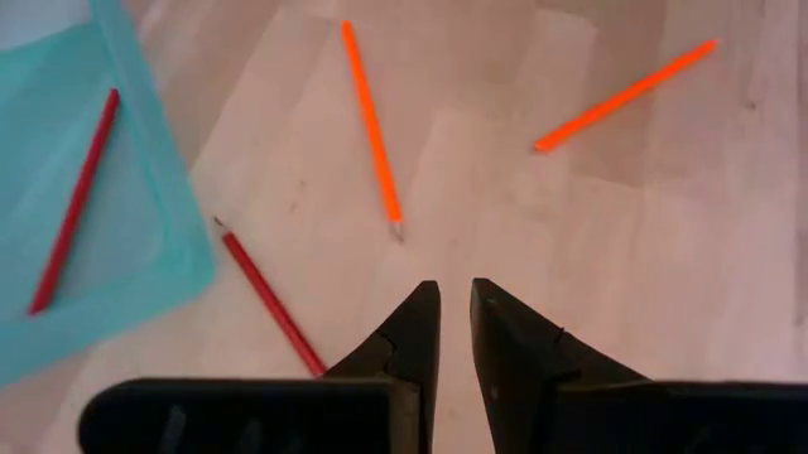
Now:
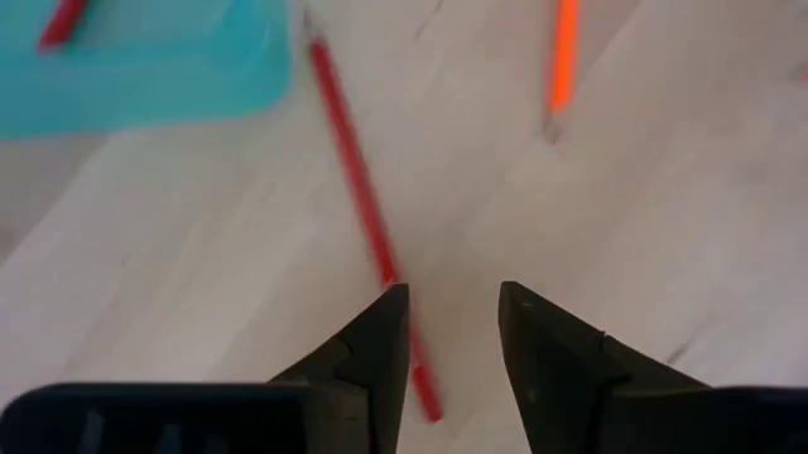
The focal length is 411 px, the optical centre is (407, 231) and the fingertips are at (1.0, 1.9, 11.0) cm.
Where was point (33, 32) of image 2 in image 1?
[23, 305]
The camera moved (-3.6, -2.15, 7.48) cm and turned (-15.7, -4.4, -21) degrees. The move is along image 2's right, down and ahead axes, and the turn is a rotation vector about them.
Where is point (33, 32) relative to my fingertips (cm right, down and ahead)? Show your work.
Same point in image 1: (23, 305)
Lens distortion: too large to triangulate
Estimated depth ≈ 16.6 cm
Right of the camera ≈ -15.3 cm
Down from the camera ≈ -8.2 cm
Offset = (right, down, depth) - fingertips = (-15.3, -8.2, 16.6) - (1.0, 1.9, 11.0) = (-16.3, -10.1, 5.6) cm
Between the fingers? no
